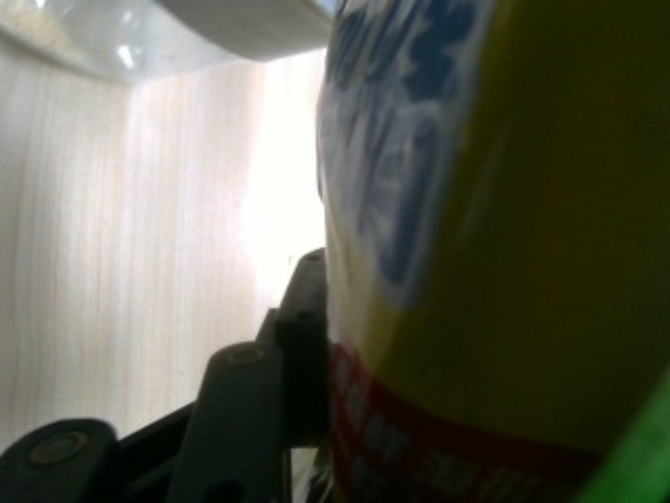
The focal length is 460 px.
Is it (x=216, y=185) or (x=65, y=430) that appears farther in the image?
(x=216, y=185)

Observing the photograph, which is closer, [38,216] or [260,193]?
[38,216]

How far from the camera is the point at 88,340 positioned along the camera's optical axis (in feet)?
0.595

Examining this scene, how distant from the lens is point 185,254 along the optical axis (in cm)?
21.8

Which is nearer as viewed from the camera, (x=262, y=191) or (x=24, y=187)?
(x=24, y=187)

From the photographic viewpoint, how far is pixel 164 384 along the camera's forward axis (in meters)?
0.215

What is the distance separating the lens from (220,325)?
24.2 cm

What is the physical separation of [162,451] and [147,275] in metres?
0.140

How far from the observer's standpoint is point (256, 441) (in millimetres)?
63

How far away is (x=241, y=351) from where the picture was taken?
0.083 meters

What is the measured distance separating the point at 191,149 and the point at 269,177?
58 millimetres

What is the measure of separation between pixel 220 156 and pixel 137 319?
3.43 inches

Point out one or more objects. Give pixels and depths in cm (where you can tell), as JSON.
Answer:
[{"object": "bag", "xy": [555, 210]}, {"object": "jar", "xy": [116, 36], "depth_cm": 17.7}]

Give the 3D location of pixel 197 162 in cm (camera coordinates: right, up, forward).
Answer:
(-6.4, 4.2, 21.9)

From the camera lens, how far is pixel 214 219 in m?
0.232

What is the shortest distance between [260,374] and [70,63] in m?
0.147

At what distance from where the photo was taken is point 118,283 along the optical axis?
190 millimetres

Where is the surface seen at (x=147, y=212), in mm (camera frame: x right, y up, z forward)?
(-79, 16, 199)
